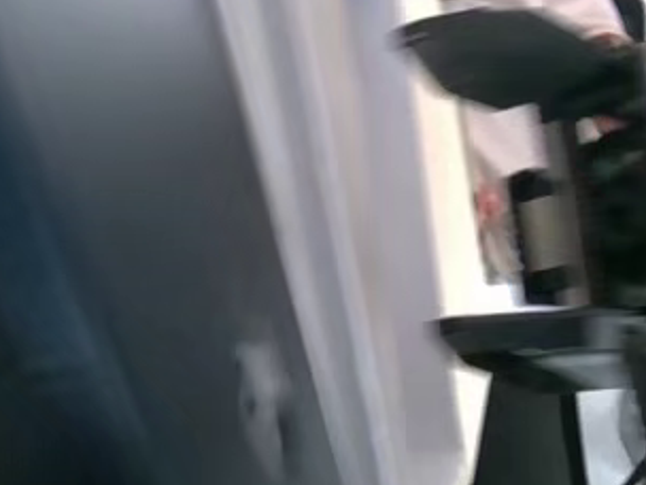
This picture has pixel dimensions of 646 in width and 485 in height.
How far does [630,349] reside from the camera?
3.86 inches

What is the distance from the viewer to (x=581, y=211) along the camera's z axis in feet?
0.696

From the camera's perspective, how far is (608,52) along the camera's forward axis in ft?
0.666

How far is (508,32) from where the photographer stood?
18.2 centimetres

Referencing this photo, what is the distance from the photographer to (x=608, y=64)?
0.203 meters

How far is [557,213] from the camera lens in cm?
21.7

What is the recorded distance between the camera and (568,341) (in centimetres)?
16.5

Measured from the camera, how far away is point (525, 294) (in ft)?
0.724

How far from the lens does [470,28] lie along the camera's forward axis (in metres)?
0.177
